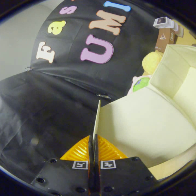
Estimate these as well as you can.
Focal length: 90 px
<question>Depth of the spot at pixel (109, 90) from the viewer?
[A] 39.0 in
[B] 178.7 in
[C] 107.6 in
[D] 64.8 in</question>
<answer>[A] 39.0 in</answer>
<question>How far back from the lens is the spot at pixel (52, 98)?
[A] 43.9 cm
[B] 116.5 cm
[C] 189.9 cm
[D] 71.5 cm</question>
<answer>[D] 71.5 cm</answer>
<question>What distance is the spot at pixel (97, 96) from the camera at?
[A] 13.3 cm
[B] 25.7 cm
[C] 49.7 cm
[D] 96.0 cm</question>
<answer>[D] 96.0 cm</answer>
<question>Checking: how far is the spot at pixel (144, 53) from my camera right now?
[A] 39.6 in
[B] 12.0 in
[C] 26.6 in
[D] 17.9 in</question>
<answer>[C] 26.6 in</answer>
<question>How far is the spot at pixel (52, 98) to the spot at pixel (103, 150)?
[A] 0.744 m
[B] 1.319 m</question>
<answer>[A] 0.744 m</answer>
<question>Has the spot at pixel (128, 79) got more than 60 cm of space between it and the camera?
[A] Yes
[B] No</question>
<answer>[A] Yes</answer>
